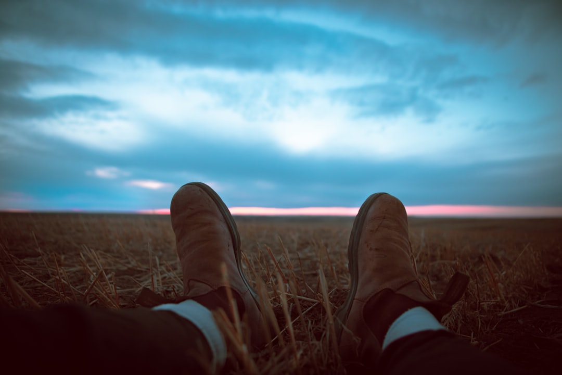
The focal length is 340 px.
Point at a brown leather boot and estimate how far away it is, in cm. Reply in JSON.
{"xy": [383, 280], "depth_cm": 53.7}
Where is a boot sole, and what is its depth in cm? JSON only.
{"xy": [353, 263], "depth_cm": 61.4}
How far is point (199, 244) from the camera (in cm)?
62.5
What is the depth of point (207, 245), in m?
0.621
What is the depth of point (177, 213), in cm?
68.7
